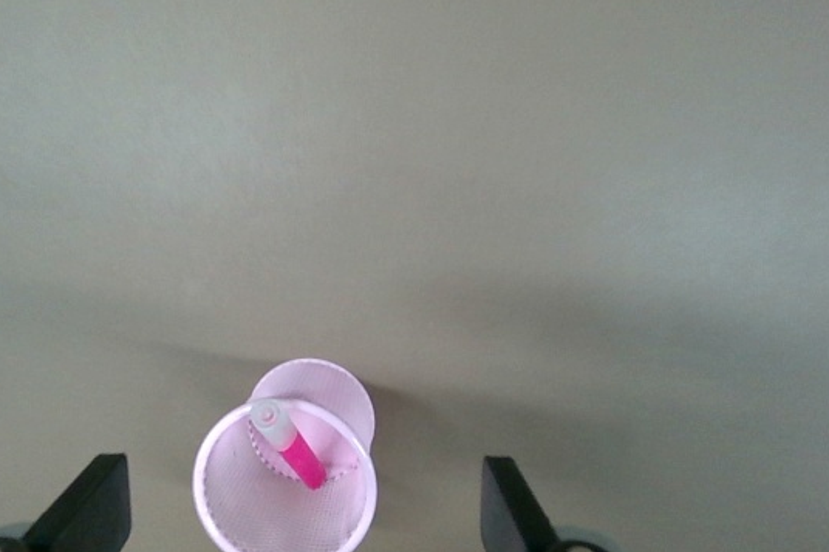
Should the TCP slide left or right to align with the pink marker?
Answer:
left
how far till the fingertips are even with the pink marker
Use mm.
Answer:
114 millimetres
